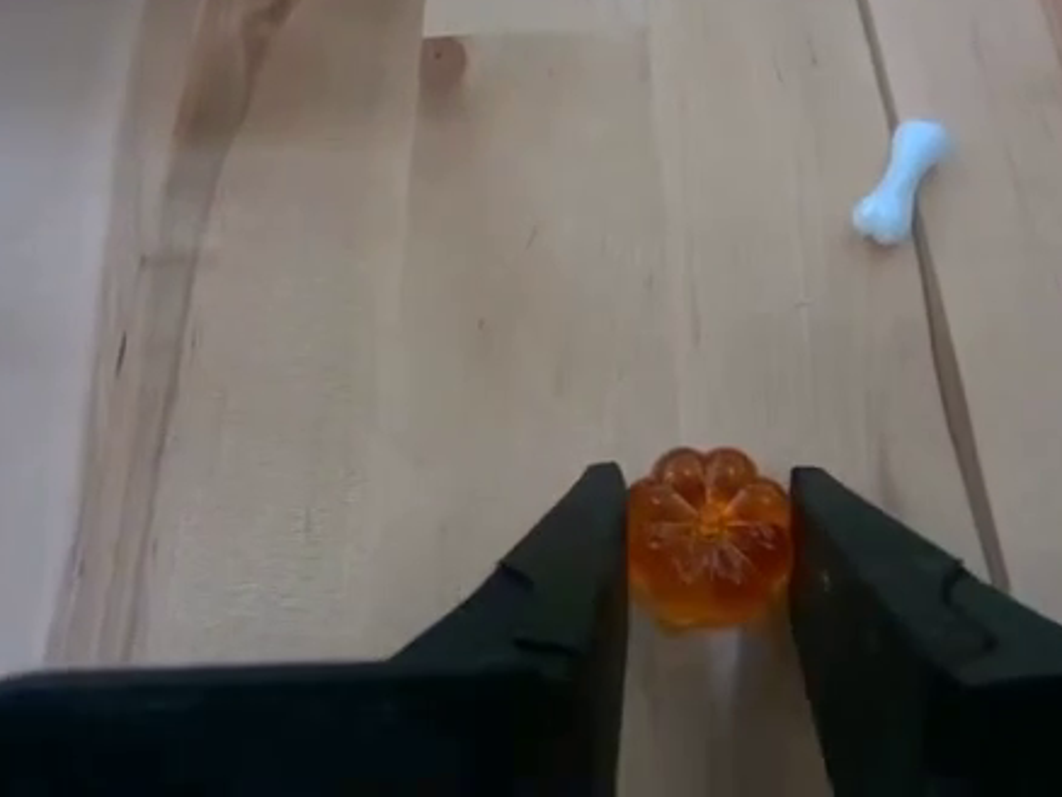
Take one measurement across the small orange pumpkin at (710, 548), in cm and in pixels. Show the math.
Physical size ≈ 2.3 cm
Edges: (710, 451), (710, 628)
Apparent size = 628 − 451 = 177 px
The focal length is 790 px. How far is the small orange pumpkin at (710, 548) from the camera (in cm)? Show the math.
Distance from the camera = focal length × physical size ÷ apparent size = 790 × 2.3 ÷ 177 = 10.3 cm
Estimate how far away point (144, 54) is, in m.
0.149
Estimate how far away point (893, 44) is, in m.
0.148
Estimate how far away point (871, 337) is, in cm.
12.3
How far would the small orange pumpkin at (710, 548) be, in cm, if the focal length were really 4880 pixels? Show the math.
Distance from the camera = focal length × physical size ÷ apparent size = 4880 × 2.3 ÷ 177 = 63.4 cm
